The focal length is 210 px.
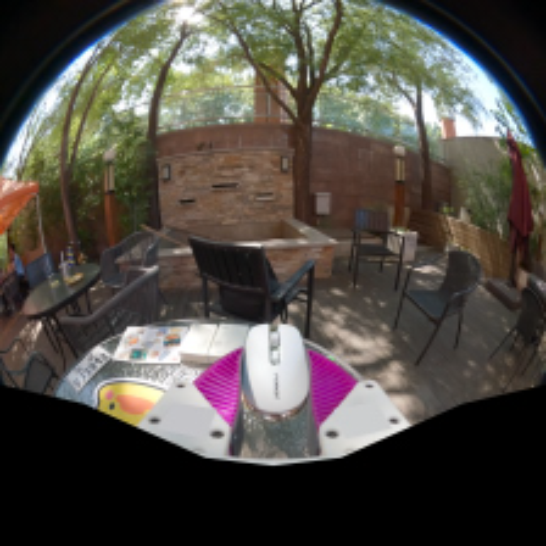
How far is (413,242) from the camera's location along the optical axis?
3.006 m

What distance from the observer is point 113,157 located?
2233mm

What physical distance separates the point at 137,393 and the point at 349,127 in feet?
17.496

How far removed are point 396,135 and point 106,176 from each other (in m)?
6.347

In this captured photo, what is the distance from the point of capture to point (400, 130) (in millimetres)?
3823

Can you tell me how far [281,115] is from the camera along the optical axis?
3.501 metres

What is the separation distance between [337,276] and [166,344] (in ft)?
7.998

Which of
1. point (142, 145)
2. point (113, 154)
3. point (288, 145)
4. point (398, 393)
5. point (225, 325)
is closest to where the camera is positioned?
point (225, 325)

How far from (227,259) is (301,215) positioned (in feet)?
10.857

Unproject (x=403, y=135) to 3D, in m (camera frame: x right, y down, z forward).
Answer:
(3.417, -3.599, 3.878)

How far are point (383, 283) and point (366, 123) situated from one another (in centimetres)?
399.6

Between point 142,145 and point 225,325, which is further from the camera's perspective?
point 142,145

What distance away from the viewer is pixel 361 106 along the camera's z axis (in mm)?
3536

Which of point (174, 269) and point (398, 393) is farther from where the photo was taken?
point (174, 269)

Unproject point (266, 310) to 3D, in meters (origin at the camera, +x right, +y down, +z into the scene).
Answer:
(-0.031, 0.183, 1.008)

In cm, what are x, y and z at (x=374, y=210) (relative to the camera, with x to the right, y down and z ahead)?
(128.5, -78.4, 242.8)

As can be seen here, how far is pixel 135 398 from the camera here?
31.6 cm

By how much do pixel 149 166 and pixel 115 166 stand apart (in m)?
0.751

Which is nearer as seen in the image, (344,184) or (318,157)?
(318,157)

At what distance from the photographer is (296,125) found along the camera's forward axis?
3390mm

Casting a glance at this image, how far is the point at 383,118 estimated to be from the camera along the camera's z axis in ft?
12.080

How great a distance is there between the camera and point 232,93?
10.298 ft

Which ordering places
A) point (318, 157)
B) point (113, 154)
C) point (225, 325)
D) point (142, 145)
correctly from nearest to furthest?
point (225, 325)
point (113, 154)
point (142, 145)
point (318, 157)
